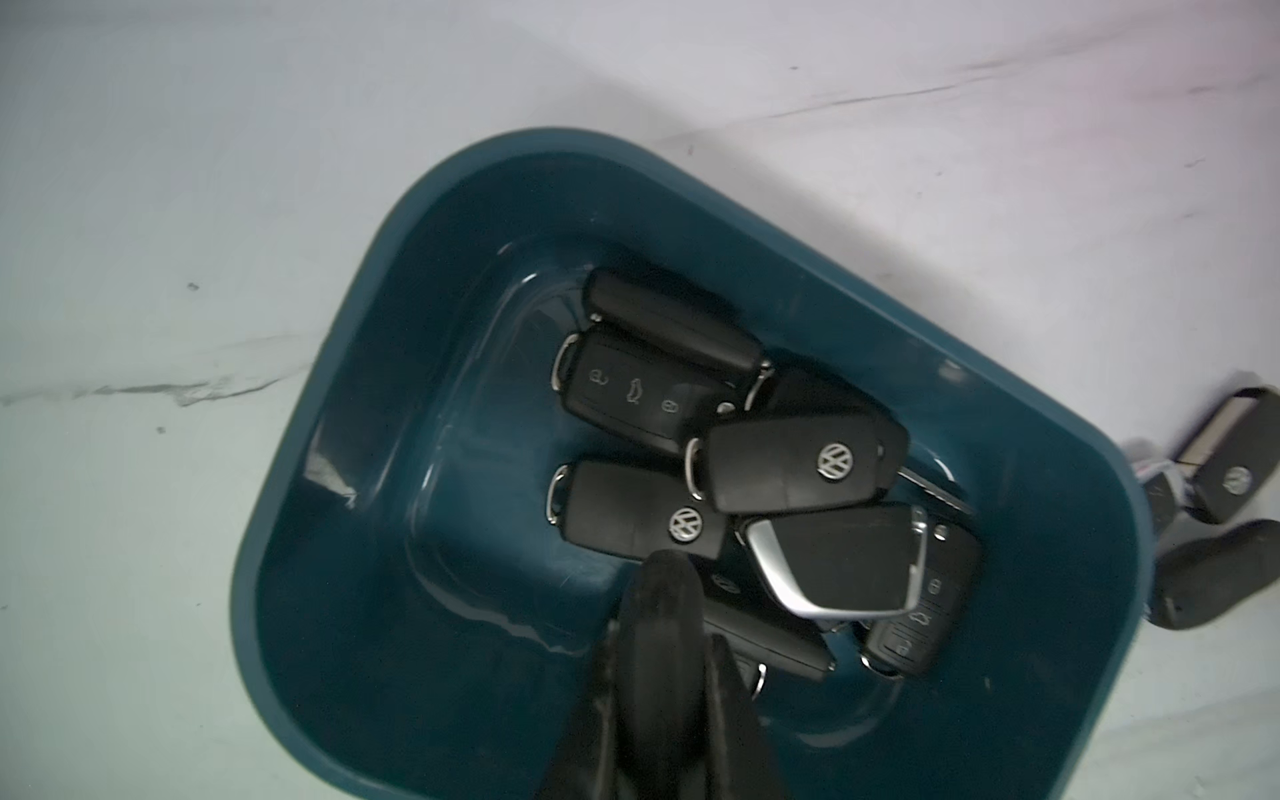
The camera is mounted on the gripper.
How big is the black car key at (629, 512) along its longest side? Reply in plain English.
I'd say 0.067 meters.
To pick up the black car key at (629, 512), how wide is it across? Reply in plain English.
The black car key at (629, 512): about 0.030 meters.
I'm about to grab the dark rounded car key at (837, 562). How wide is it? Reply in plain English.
Close to 0.037 meters.
